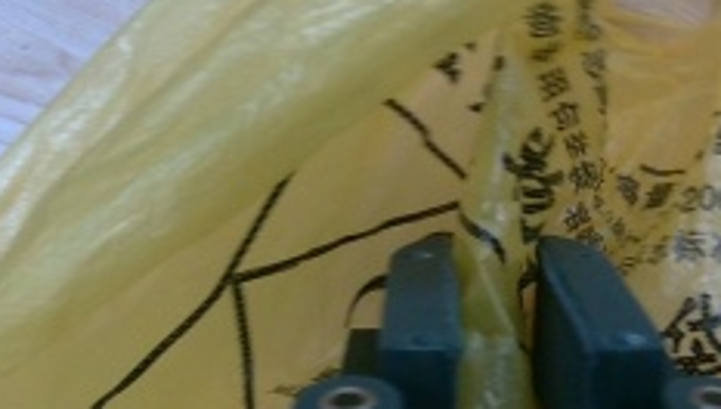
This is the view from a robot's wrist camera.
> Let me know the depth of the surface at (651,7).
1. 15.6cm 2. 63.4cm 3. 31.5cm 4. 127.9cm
1
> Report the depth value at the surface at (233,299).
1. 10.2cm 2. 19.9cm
1
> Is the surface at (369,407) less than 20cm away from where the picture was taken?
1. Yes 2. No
1
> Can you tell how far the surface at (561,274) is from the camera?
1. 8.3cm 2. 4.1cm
1
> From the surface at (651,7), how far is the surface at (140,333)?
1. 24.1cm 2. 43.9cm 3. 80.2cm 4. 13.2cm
4
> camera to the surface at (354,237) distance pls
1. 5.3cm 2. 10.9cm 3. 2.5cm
2
